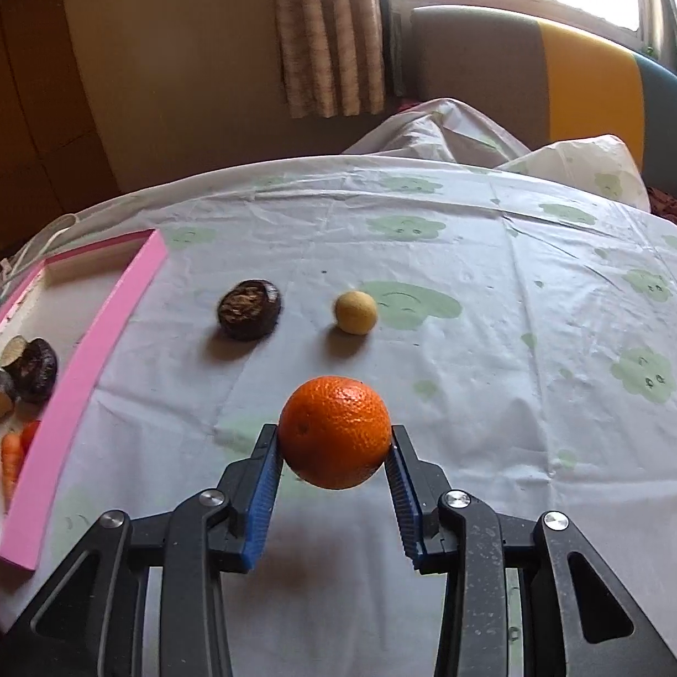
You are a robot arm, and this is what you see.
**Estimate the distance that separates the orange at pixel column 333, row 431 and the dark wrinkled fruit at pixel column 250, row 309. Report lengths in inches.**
My estimate is 4.8 inches.

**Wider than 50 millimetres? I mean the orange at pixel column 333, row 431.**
no

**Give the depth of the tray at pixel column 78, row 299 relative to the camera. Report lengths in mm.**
269 millimetres.

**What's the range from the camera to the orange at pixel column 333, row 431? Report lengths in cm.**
Around 9.9 centimetres.

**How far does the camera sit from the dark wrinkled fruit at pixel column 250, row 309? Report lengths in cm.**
The camera is 20.0 centimetres from the dark wrinkled fruit at pixel column 250, row 309.

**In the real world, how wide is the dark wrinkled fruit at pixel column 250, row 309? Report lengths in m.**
Probably around 0.040 metres.

